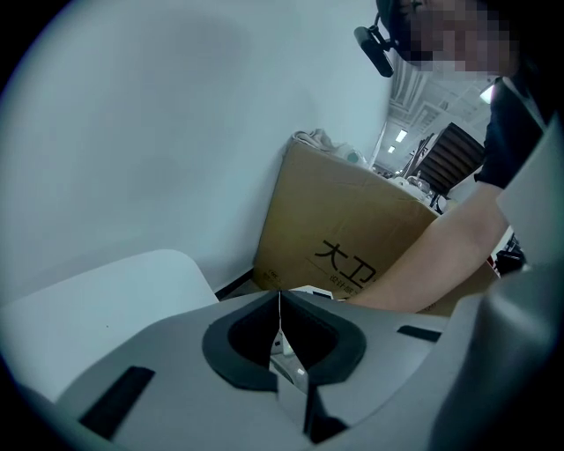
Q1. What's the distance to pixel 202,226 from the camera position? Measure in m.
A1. 0.289 metres.

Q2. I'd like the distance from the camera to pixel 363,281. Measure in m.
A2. 0.301 metres.

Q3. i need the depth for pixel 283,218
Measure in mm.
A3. 418 millimetres.

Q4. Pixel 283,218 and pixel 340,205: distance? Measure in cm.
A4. 18.1 centimetres.

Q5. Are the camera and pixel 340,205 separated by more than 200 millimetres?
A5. Yes.

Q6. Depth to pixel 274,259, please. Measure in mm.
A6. 496 millimetres.

